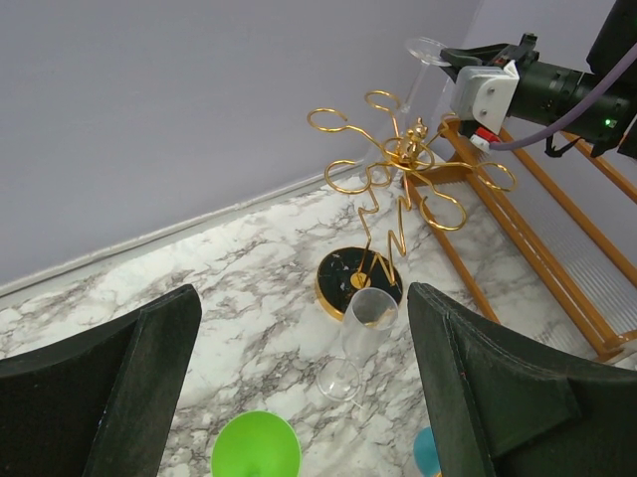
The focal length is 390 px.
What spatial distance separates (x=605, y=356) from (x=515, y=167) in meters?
0.385

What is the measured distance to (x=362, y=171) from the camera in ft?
2.984

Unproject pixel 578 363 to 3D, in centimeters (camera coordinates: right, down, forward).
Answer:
(4.9, 2.3, 7.4)

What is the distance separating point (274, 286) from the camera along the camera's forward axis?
671 mm

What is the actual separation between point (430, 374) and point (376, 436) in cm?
47.7

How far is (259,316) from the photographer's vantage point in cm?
63.0

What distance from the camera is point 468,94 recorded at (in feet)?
1.123

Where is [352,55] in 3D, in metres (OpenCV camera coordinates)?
(0.055, -0.340, 0.698)

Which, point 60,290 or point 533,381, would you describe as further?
point 60,290

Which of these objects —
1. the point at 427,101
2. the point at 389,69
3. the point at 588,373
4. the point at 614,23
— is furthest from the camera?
the point at 427,101

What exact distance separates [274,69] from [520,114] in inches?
15.12

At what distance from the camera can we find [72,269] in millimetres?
634

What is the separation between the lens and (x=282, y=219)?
2.538 feet

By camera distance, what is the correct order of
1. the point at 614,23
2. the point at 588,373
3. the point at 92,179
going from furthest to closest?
the point at 92,179
the point at 614,23
the point at 588,373

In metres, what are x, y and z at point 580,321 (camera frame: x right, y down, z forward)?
(0.469, 0.141, 0.700)

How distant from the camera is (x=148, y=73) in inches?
20.05

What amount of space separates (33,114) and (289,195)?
455 millimetres

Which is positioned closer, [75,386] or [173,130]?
[75,386]

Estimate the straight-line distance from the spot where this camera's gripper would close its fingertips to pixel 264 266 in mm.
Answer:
553

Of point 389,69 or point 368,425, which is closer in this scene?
point 368,425

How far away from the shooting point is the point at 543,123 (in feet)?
1.315

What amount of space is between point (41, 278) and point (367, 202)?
1.995 feet

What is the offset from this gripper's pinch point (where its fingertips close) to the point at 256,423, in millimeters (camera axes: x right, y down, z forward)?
(-57, 158, 230)

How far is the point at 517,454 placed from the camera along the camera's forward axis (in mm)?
70

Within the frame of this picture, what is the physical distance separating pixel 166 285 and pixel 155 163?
198 mm

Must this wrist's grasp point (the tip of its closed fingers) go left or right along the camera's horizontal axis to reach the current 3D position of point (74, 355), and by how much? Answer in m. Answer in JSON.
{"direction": "left", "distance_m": 0.044}

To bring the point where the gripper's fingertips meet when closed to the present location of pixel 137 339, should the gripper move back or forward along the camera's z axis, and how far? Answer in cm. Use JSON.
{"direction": "back", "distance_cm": 5.1}
